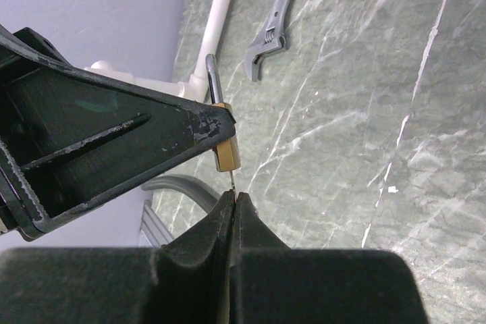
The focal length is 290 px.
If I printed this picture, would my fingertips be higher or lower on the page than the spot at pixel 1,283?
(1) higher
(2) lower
1

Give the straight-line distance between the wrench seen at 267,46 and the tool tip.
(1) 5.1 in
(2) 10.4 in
2

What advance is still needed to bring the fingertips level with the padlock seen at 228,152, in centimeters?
0.6 cm

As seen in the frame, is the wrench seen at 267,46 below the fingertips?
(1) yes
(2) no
2

